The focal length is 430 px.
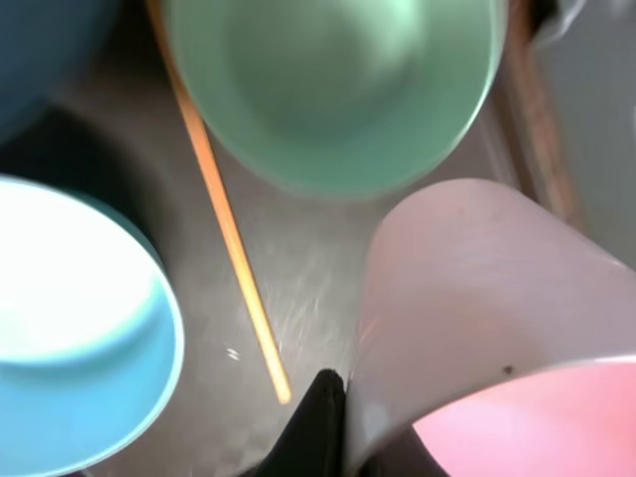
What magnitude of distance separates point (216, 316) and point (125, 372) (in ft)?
0.156

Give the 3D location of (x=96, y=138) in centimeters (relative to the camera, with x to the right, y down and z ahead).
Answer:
(-9.4, -4.3, 18.8)

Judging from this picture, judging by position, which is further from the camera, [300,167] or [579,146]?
[579,146]

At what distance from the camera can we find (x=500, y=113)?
0.215 meters

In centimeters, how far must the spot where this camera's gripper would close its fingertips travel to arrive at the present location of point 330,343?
14.2

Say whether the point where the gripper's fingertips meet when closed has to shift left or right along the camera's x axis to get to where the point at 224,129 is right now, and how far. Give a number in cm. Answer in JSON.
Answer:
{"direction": "left", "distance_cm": 3.8}

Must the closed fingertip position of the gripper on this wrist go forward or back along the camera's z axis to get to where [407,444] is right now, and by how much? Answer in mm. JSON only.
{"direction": "back", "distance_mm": 35}

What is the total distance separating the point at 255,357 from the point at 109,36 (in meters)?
0.162

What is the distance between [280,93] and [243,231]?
2.61 inches

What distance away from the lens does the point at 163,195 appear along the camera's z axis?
19.9cm

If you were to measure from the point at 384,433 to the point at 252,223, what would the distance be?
0.517 ft

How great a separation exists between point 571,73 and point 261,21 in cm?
14.4

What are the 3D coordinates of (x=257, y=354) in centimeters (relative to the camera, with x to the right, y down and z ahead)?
(-3.1, 6.1, 22.9)

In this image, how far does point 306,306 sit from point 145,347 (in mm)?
79

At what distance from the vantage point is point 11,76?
0.173 metres

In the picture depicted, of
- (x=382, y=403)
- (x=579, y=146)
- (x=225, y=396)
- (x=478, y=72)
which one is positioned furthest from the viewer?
(x=225, y=396)

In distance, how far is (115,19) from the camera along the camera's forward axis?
17.7cm

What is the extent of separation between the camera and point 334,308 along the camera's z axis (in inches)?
9.02

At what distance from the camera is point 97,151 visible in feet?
0.623

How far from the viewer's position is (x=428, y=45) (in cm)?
18.5

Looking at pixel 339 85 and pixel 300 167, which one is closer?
pixel 300 167

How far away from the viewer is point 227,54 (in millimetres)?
187

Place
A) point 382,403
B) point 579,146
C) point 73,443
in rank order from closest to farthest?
point 382,403 < point 73,443 < point 579,146

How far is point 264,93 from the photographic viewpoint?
19.3 centimetres

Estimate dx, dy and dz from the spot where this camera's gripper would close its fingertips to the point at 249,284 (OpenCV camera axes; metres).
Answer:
(-0.039, -0.011, 0.123)

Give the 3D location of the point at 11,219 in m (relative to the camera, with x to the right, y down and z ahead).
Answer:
(-0.128, -0.008, 0.187)

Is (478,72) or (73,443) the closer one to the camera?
(478,72)
